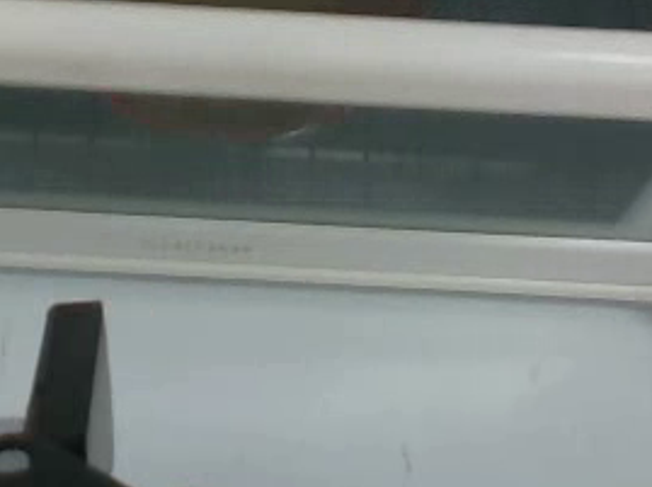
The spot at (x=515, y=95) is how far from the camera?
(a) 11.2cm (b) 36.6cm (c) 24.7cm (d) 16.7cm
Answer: b
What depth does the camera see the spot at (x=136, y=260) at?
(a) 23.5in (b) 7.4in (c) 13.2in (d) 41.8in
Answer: a
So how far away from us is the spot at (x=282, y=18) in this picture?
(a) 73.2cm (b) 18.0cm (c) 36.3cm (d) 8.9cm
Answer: c
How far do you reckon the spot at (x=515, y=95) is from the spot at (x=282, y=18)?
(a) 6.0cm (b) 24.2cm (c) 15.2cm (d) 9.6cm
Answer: a
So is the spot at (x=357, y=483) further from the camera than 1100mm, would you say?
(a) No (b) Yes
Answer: a
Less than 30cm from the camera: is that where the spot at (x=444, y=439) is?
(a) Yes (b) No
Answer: b
